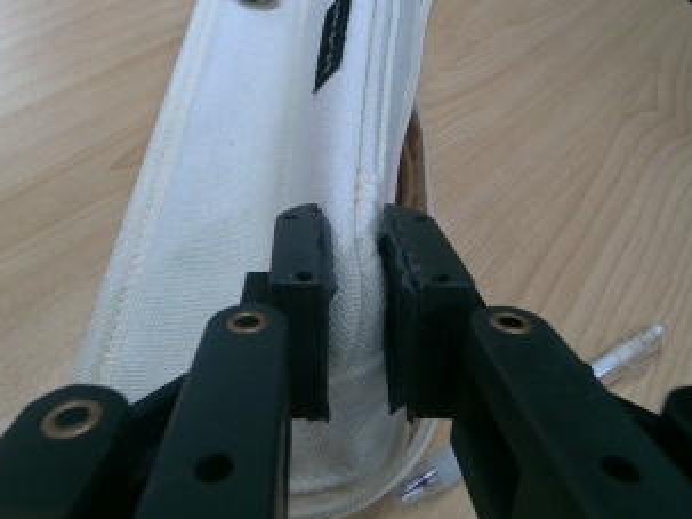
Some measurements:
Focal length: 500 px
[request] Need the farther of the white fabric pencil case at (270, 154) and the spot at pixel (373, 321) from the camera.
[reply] white fabric pencil case at (270, 154)
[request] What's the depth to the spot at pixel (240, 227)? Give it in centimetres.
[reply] 18.8
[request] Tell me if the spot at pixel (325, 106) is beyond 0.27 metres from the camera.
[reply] Nope
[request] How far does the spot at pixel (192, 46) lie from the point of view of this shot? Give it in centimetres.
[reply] 23.1
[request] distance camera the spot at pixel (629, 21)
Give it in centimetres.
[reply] 38.8
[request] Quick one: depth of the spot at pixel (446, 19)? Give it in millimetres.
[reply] 319
